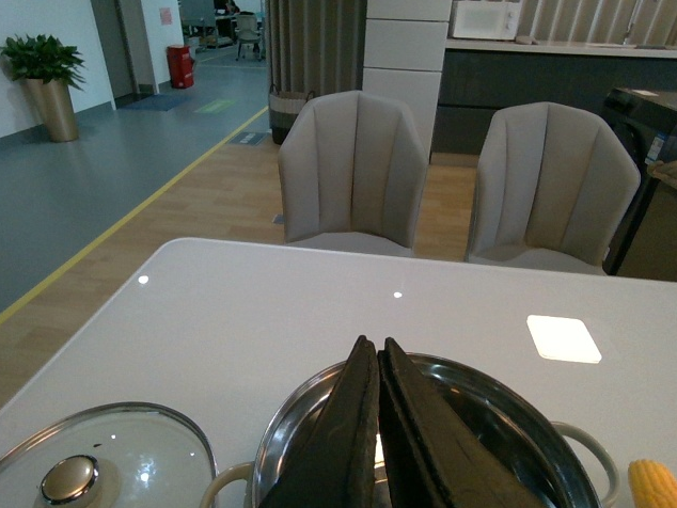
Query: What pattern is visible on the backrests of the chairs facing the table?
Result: Vertical panels separated by seams
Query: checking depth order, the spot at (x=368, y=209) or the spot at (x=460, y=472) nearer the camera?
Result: The spot at (x=460, y=472)
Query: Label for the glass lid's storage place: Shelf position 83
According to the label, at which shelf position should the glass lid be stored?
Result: Shelf position 83
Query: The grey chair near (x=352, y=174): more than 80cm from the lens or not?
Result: Yep
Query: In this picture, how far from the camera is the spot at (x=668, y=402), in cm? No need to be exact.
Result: Approx. 54cm
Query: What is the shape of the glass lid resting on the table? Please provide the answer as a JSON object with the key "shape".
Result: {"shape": "round"}
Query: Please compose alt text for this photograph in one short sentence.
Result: A metal pot and its lid rest on a white table, with two upholstered chairs on the far side.
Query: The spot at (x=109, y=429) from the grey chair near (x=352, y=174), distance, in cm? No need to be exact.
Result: Approx. 111cm
